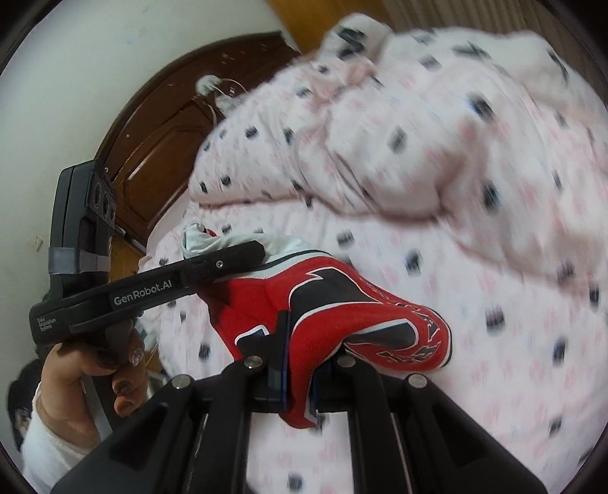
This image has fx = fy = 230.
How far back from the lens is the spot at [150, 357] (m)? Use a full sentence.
In this image, the depth of the spot at [150, 357] is roughly 0.651m.

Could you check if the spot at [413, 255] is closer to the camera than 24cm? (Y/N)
N.

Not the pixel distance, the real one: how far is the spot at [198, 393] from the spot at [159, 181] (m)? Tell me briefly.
Straight-line distance, the spot at [198, 393] to the spot at [159, 181]: 1.195m.

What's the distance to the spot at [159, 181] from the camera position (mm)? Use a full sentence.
From where the picture was taken, the spot at [159, 181] is about 976mm away.

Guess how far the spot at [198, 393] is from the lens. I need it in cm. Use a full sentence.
The camera is separated from the spot at [198, 393] by 6.7cm.

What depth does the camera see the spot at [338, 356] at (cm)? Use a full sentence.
The camera is separated from the spot at [338, 356] by 8.2cm.

